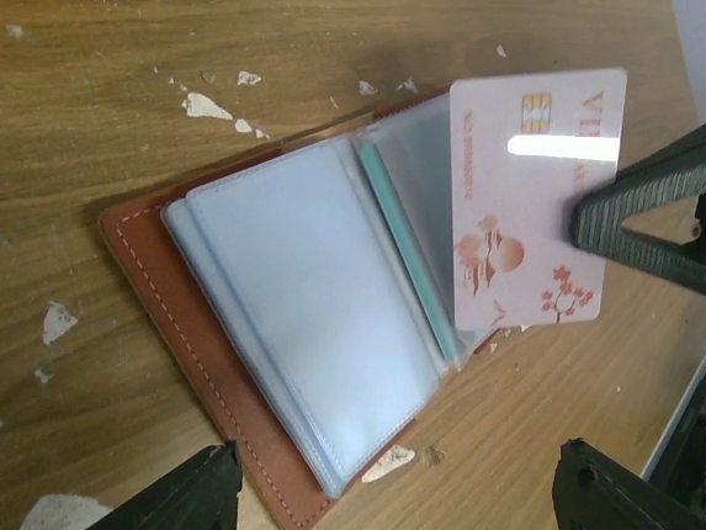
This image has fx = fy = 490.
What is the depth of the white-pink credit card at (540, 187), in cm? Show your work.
Real size ≈ 8.4 cm
Edges: (537, 75), (544, 325)
Apparent size = √((544 − 537)² + (325 − 75)²) = 250 px
Depth = focal length × real size / apparent size = 490 × 8.4 / 250 = 16.5 cm
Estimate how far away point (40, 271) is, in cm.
10.8
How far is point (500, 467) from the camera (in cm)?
21.4
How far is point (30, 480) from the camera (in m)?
0.103
